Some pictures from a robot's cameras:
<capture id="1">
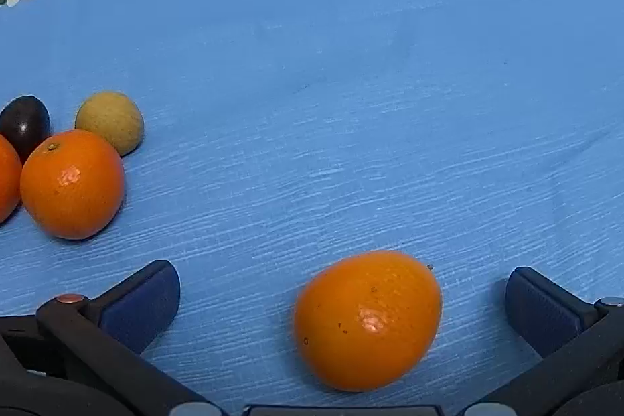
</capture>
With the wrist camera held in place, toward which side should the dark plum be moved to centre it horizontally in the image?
Right.

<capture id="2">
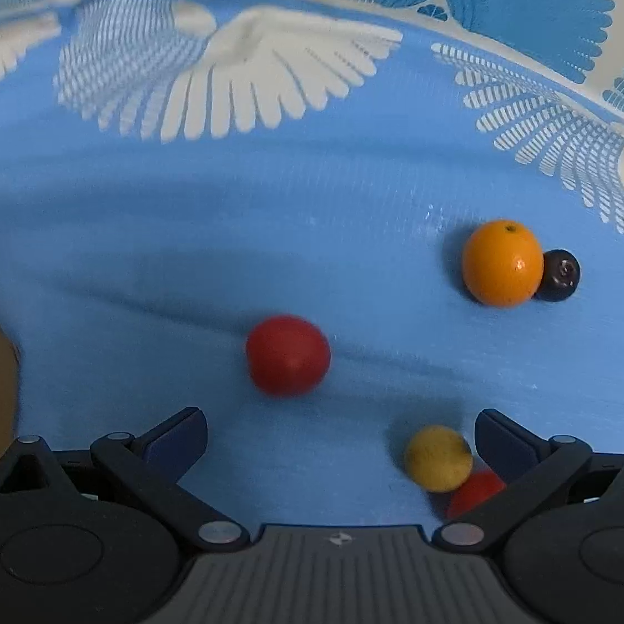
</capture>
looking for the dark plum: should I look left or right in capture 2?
Right.

